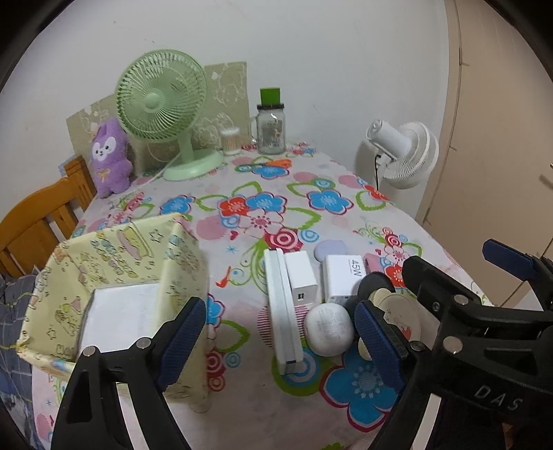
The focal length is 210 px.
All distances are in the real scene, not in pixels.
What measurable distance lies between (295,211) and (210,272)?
0.17 metres

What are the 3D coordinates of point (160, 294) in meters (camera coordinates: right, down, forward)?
(-0.077, 0.034, 0.120)

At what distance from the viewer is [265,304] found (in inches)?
8.78

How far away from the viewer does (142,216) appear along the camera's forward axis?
0.36 m

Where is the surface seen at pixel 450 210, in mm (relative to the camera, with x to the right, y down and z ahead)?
(1001, -181, 926)

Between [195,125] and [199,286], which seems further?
[195,125]

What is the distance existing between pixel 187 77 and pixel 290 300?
42.6 cm

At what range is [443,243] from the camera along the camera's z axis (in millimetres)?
1040

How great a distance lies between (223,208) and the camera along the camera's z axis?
0.36 metres

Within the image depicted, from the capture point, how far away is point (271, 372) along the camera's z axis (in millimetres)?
167

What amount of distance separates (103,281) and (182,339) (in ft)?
0.75

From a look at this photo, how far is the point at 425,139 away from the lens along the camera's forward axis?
0.54 m

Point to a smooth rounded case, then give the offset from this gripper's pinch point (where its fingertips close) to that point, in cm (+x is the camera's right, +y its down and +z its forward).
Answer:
[328, 330], offset (4.6, 4.5, 4.7)

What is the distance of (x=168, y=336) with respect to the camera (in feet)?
0.24

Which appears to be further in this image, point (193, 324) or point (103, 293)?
point (103, 293)

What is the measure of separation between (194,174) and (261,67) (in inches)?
15.45

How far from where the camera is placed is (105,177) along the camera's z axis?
415 mm
